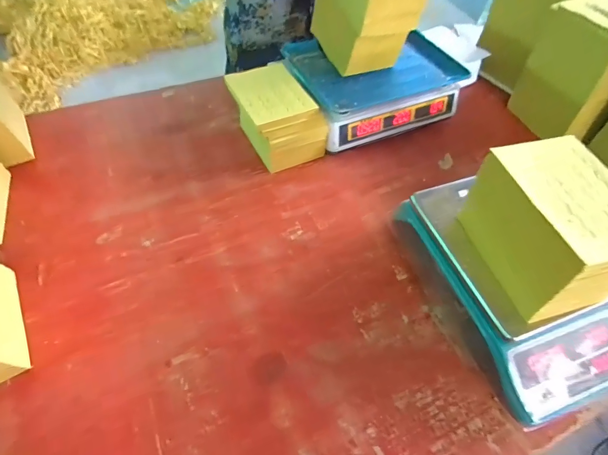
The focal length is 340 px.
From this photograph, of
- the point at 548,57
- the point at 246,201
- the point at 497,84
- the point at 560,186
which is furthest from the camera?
the point at 497,84

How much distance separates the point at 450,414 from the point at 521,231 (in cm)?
24.5

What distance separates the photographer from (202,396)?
42.5cm

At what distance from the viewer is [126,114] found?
0.718 m

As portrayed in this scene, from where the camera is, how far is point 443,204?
47.9cm

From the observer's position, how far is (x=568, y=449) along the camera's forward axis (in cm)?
115.5

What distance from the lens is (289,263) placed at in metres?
0.532

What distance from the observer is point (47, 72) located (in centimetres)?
209.4

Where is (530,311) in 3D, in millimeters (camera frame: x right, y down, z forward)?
(257, 95, 381)

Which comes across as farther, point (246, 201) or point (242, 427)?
point (246, 201)

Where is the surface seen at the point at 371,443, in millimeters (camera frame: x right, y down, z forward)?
(81, 261, 404)

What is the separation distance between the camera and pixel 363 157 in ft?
2.183

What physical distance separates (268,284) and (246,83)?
1.230 ft

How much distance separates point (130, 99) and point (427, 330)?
2.477 feet

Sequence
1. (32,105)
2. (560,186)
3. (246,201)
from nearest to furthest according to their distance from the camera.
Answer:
(560,186) → (246,201) → (32,105)

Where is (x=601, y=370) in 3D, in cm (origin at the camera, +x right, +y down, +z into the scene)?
(36.5, 17.5, 41.1)

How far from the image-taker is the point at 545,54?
0.672 m

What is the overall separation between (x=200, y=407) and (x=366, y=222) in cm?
37.1

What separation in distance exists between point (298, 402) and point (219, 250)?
252 mm

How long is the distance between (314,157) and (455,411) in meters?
0.466

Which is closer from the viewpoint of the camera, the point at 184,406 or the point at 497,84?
the point at 184,406

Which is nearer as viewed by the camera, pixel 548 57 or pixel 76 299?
pixel 76 299

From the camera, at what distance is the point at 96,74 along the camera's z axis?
2.188 metres
